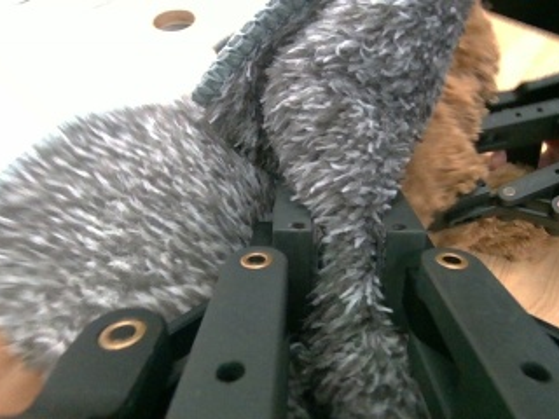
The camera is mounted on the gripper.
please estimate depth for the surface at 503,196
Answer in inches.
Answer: 6.9
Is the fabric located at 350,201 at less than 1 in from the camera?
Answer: no
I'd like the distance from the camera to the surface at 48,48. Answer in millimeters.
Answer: 397
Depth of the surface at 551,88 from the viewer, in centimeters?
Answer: 19.0
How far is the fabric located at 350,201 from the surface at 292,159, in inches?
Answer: 0.7
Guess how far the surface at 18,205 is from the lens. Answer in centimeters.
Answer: 10.4
